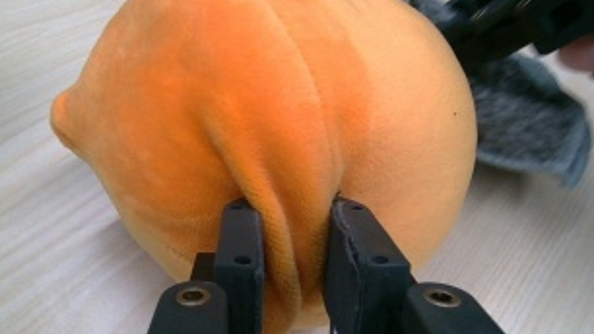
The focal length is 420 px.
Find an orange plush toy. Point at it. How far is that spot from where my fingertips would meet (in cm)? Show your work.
Where the fingertips would meet: at (294, 235), depth ≈ 11.2 cm
Orange plush toy: at (272, 125), depth ≈ 8.4 cm
Ahead = object depth - fingertip depth = 8.4 - 11.2 = -2.8 cm
Right of the fingertips ≈ -0.7 cm
Down from the fingertips ≈ -2.4 cm
Distance = √(ahead² + right² + down²) = √((-2.8)² + (-0.7)² + (-2.4)²) = 3.8 cm
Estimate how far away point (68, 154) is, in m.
0.205
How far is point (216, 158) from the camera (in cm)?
9.1
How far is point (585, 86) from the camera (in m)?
0.288
